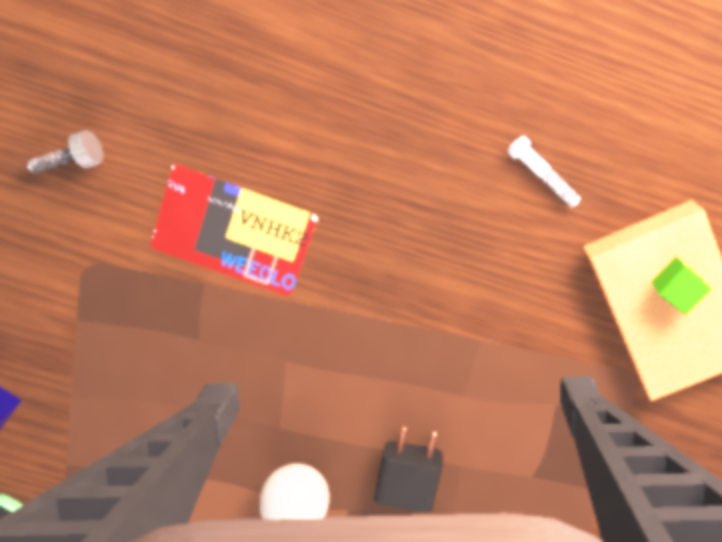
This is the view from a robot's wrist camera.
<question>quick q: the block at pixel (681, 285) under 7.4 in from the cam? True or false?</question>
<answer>false</answer>
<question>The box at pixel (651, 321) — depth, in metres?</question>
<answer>0.413 m</answer>
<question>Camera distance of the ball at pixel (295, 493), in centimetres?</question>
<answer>46.2 cm</answer>
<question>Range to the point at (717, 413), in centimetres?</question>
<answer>45.5 cm</answer>
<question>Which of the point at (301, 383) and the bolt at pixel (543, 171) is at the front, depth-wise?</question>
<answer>the bolt at pixel (543, 171)</answer>
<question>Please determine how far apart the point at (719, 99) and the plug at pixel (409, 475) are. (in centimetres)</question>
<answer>28.9 cm</answer>
